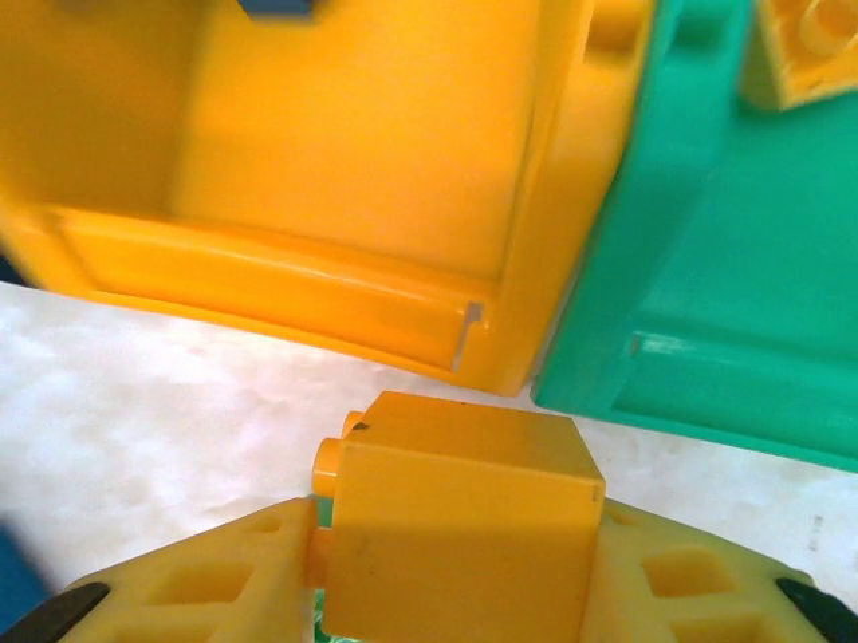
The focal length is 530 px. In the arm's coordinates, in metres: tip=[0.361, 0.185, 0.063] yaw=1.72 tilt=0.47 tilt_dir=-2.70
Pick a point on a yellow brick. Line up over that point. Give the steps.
Yellow brick: pixel (463, 523)
Spot straight below the gripper: (432, 526)
Offset right in the image ≈ 0.007 m
Offset up in the image ≈ 0.007 m
Image right, in the arm's axes = (cos(yaw), sin(yaw)) = (cos(1.72), sin(1.72)) = (-0.149, 0.989)
Image up, in the arm's axes = (-sin(yaw), cos(yaw)) = (-0.989, -0.149)
Move = offset right · image right + offset up · image up = 0.007 · (-0.149, 0.989) + 0.007 · (-0.989, -0.149) = (-0.008, 0.006) m
New position = tip + move = (0.361, 0.185) + (-0.008, 0.006) = (0.353, 0.191) m
Length of the move = √((-0.008)² + 0.006²) = 0.010 m
Lined up to begin with (within 0.02 m)? 0.010 < 0.02, so yes
